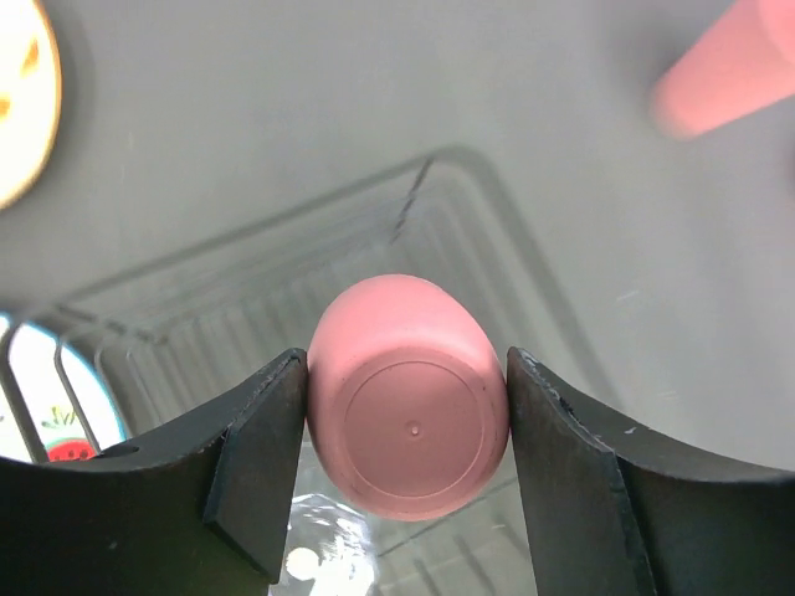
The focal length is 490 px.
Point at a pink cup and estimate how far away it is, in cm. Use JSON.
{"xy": [410, 400], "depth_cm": 12.5}
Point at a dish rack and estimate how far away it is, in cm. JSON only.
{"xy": [172, 332], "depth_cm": 32.7}
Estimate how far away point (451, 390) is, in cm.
12.5
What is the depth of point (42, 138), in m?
0.306
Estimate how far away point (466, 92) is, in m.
0.386
